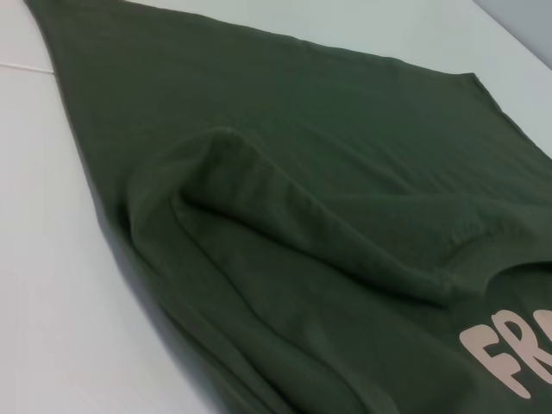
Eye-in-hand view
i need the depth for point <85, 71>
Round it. 13 in
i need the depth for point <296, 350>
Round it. 9 in
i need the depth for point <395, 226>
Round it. 14 in
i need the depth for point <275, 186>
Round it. 12 in
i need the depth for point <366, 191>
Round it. 15 in
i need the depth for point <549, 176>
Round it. 22 in
